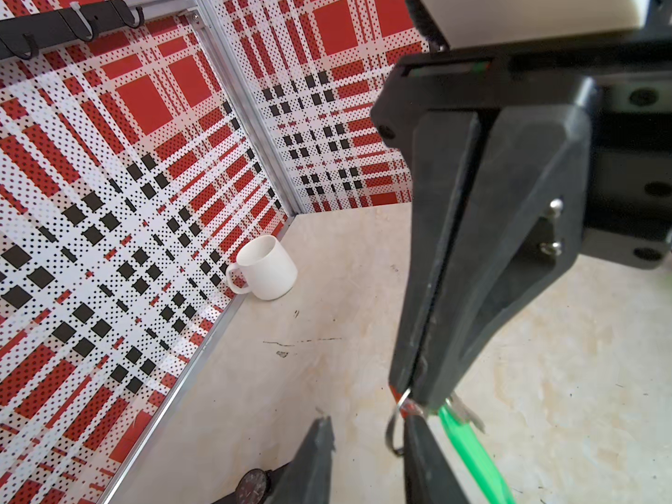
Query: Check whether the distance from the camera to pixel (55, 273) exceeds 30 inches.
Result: No.
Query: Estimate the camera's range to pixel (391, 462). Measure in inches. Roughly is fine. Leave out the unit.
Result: 13
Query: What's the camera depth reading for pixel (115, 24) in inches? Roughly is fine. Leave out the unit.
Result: 19
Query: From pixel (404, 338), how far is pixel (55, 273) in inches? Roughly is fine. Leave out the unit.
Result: 21
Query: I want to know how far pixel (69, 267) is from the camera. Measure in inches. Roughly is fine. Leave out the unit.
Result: 18
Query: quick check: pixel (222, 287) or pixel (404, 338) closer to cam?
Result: pixel (404, 338)
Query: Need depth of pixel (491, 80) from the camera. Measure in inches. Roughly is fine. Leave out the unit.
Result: 3
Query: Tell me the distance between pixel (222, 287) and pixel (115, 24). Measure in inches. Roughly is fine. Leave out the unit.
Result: 17
